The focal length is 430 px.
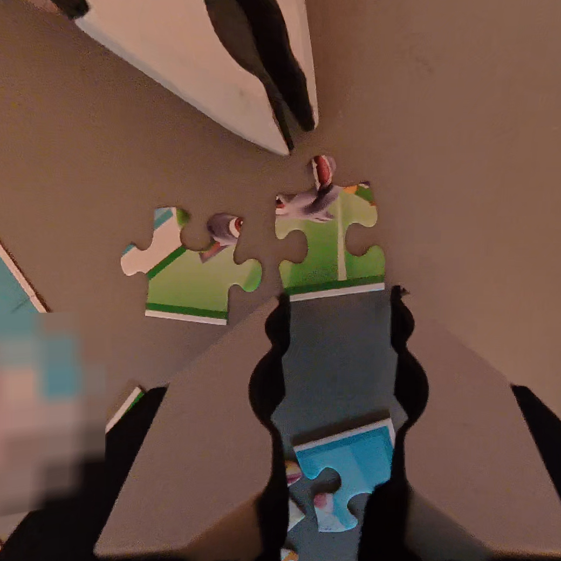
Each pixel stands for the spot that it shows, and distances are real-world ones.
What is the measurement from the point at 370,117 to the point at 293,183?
0.037 metres

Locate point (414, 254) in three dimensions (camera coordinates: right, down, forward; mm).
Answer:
(50, -8, 155)

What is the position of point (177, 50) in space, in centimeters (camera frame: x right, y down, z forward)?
(-2.3, -5.4, 11.9)

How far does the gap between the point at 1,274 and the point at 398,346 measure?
0.478ft

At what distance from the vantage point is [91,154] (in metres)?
0.177

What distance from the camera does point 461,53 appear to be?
0.160 meters

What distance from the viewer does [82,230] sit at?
174 mm

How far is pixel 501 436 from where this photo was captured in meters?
0.072

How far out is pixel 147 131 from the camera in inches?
6.87

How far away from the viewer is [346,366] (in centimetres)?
15.4

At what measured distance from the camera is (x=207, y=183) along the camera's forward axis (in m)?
0.169

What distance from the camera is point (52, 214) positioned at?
17.6 cm

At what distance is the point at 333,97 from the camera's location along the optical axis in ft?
0.544

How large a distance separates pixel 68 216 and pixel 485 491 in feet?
0.544

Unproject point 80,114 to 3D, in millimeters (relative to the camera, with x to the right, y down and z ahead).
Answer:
(-69, -57, 179)
